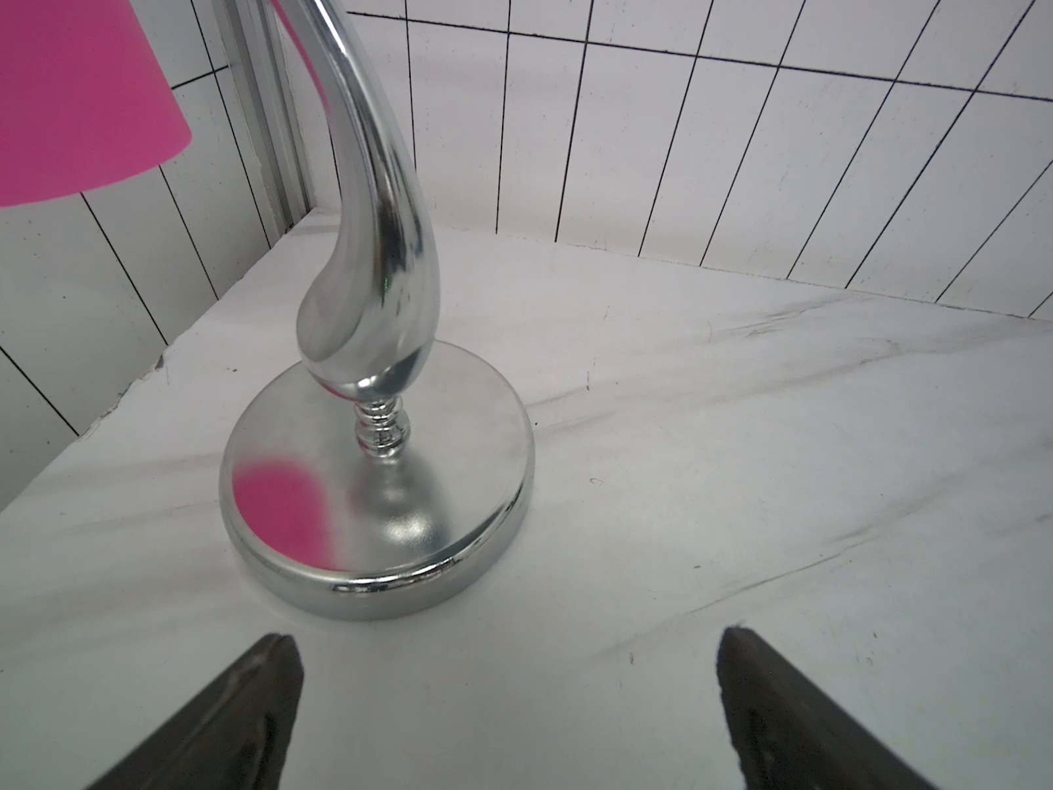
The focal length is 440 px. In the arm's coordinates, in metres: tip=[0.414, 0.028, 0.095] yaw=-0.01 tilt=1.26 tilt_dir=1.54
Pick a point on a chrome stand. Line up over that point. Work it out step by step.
Chrome stand: at (382, 478)
Going straight down, the gripper lands at: (467, 731)
Offset right in the picture ≈ -0.042 m
Offset up in the picture ≈ 0.084 m
Picture right, in the arm's axes = (cos(yaw), sin(yaw)) = (cos(-0.01), sin(-0.01)) = (1.000, -0.010)
Picture up, in the arm's axes = (-sin(yaw), cos(yaw)) = (0.010, 1.000)
Move = offset right × picture right + offset up × picture up = -0.042 × (1.000, -0.010) + 0.084 × (0.010, 1.000) = (-0.041, 0.084) m
Target = tip + move = (0.414, 0.028) + (-0.041, 0.084) = (0.373, 0.112) m
Distance to move = √((-0.041)² + 0.084²) = 0.093 m
Lined up already (within 0.02 m)? 0.093 ≥ 0.02, so no
